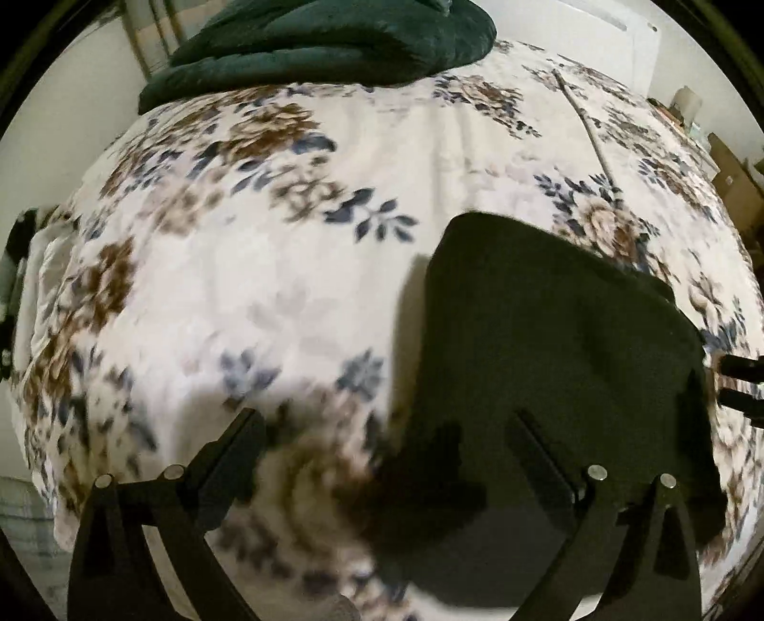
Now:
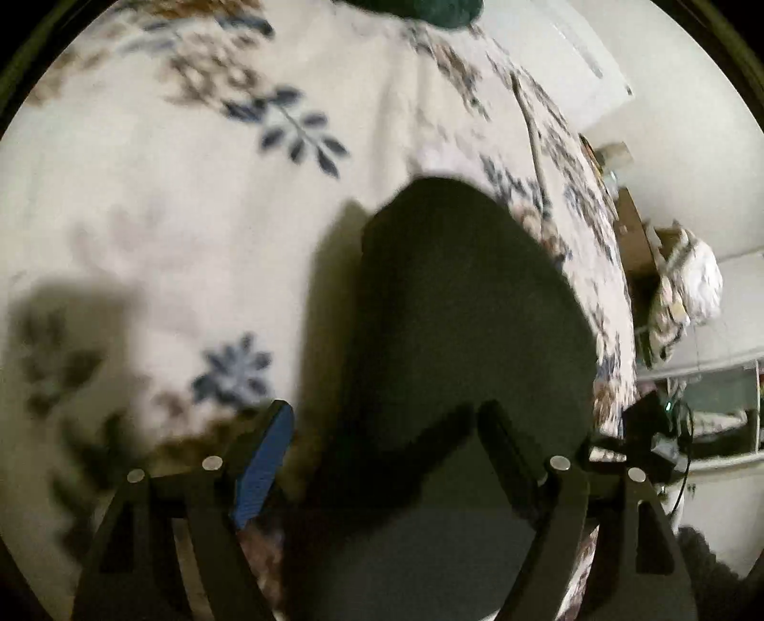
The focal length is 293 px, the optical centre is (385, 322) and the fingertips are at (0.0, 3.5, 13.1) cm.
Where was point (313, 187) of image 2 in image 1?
[396, 254]
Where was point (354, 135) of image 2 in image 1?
[418, 206]
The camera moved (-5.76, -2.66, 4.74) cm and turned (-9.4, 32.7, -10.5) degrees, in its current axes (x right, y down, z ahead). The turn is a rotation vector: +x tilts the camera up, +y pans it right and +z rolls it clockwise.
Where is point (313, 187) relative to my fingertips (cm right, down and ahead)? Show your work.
Same point in image 1: (396, 254)
Lens distortion: too large to triangulate
Depth ≈ 12.8 cm
Right of the camera ≈ -3.5 cm
Down from the camera ≈ -6.5 cm
From the fingertips = (right, down, depth) − fingertips = (-3.5, -6.5, 12.8) − (0.0, 3.5, 13.1) = (-3.5, -10.0, -0.3) cm
Between the fingers? no
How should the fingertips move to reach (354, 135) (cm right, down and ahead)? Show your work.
Same point in image 1: (418, 206)
Lens distortion: too large to triangulate
Depth ≈ 14.9 cm
Right of the camera ≈ -1.9 cm
Down from the camera ≈ -11.2 cm
From the fingertips = (right, down, depth) − fingertips = (-1.9, -11.2, 14.9) − (0.0, 3.5, 13.1) = (-1.9, -14.7, 1.8) cm
Between the fingers? no
